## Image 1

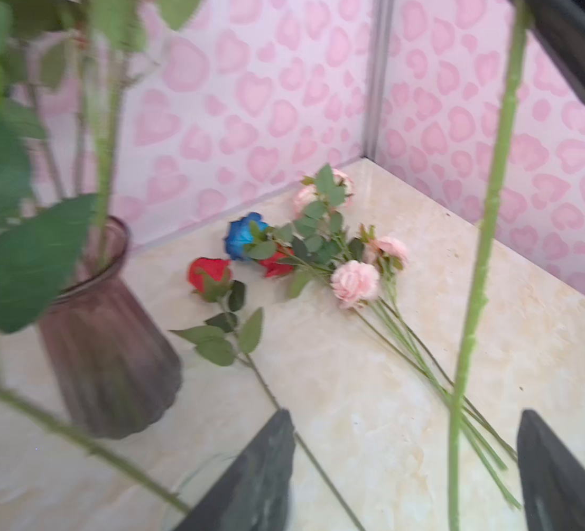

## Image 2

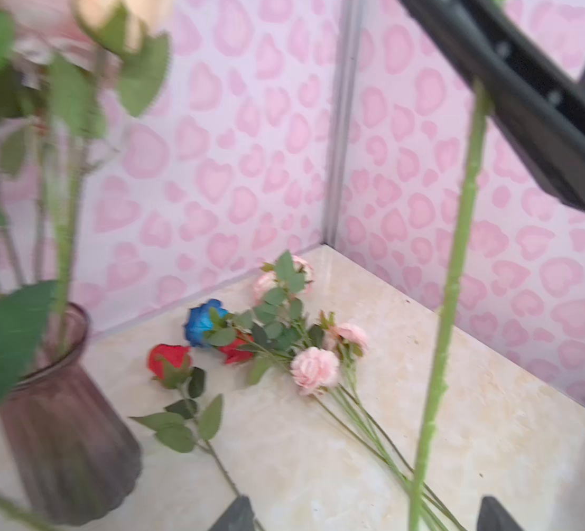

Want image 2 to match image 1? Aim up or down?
Down.

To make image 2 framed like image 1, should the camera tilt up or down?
Down.

